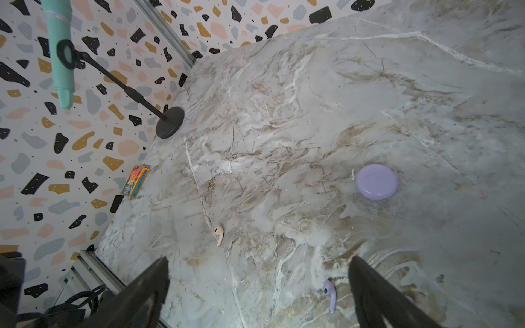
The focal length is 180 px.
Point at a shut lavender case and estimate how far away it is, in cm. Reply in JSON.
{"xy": [376, 182], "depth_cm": 25.6}
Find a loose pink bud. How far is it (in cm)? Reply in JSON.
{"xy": [219, 235], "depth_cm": 34.9}
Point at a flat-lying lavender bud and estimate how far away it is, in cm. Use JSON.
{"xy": [329, 295], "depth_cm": 24.1}
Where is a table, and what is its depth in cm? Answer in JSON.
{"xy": [283, 113], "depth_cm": 41.2}
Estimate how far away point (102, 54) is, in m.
0.553
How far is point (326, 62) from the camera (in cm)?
41.9
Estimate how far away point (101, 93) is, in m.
0.562
